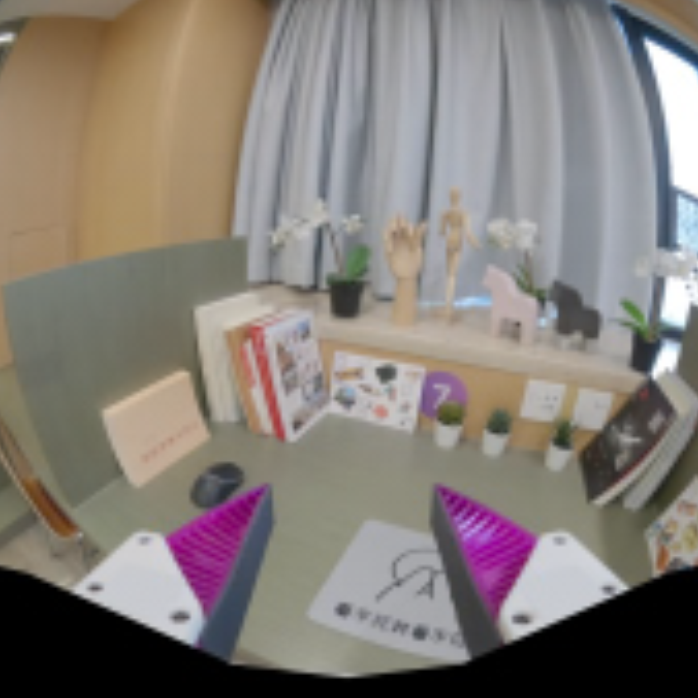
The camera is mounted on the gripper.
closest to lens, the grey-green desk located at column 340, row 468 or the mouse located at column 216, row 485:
the mouse
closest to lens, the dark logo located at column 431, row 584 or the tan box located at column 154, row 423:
the dark logo
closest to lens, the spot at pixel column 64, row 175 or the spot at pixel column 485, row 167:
the spot at pixel column 485, row 167
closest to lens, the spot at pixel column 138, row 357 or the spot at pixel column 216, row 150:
the spot at pixel column 138, row 357
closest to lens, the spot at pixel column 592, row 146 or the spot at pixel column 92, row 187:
the spot at pixel column 592, row 146
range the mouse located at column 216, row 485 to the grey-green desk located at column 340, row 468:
22.8 cm
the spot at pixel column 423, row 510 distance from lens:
54.4 cm
